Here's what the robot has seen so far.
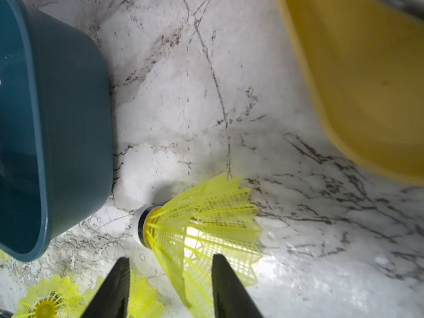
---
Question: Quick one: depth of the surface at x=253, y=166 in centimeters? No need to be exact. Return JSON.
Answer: {"value_cm": 13}

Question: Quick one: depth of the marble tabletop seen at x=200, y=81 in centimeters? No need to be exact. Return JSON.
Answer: {"value_cm": 13}

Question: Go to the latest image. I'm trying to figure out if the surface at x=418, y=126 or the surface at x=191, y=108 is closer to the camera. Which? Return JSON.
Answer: {"value": "surface at x=418, y=126"}

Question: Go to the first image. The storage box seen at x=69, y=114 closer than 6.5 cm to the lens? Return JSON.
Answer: {"value": false}

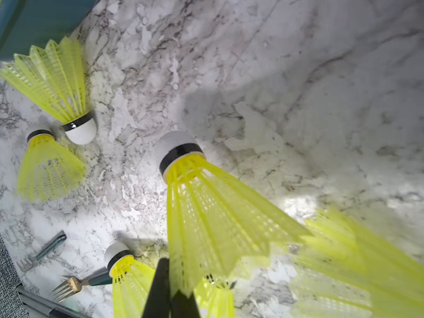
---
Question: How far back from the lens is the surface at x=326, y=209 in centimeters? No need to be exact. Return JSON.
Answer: {"value_cm": 13}

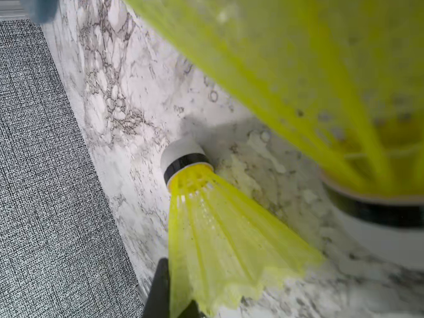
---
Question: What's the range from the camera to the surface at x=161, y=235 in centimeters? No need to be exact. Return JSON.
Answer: {"value_cm": 23}

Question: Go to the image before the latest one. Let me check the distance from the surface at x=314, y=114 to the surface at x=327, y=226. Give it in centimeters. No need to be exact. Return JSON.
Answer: {"value_cm": 6}

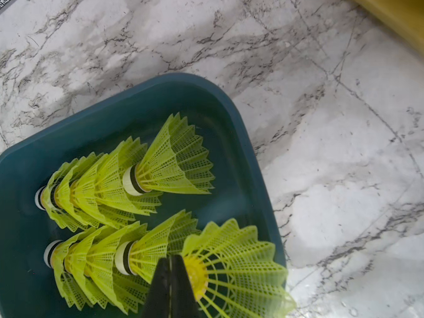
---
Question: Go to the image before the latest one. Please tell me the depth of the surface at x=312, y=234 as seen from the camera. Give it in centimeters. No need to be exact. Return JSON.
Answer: {"value_cm": 9}

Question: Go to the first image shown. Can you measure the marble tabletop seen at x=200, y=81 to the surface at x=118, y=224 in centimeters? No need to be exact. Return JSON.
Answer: {"value_cm": 13}

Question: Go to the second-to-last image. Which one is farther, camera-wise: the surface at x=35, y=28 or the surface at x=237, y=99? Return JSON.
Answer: {"value": "surface at x=35, y=28"}

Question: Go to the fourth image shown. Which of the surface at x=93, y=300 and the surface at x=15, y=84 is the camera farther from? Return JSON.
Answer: {"value": "surface at x=15, y=84"}

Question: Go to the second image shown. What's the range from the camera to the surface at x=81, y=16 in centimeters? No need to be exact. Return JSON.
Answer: {"value_cm": 14}

